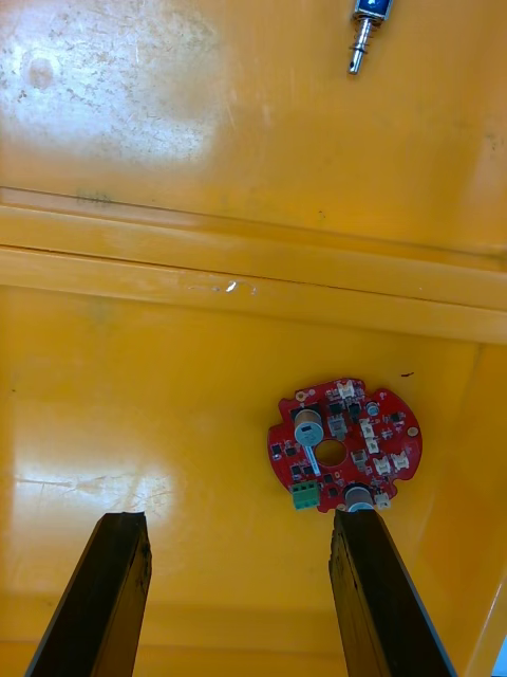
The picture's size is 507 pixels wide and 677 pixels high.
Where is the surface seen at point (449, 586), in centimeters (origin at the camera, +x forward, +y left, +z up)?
(25.7, -12.9, -16.2)

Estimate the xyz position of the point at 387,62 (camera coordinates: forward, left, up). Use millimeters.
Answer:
(203, -71, 131)

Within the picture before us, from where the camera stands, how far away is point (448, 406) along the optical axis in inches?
10.19

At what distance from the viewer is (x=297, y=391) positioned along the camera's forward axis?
0.248 m

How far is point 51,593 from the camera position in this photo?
28.5 centimetres

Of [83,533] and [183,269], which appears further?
[83,533]

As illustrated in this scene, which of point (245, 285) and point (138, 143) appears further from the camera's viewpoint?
point (138, 143)

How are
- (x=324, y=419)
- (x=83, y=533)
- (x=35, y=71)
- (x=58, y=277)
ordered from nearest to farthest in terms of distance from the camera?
(x=58, y=277), (x=35, y=71), (x=324, y=419), (x=83, y=533)

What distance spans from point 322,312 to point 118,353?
12.6cm

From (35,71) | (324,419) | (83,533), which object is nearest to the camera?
(35,71)

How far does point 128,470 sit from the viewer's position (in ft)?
0.853

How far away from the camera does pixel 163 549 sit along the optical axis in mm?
278

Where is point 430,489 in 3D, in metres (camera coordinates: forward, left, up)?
(0.275, -0.125, -0.107)

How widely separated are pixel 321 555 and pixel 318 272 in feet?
0.719

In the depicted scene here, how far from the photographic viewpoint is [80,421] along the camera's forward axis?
24.9 centimetres

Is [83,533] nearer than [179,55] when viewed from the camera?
No

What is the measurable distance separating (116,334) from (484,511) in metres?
0.234

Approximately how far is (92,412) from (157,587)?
0.140 metres

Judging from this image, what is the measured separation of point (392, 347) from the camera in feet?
0.807

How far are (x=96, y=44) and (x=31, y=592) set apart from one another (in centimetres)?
33.8

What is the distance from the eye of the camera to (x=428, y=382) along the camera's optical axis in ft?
0.832

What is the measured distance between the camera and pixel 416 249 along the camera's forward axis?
22.8 cm

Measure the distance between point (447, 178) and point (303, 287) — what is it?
0.119 meters
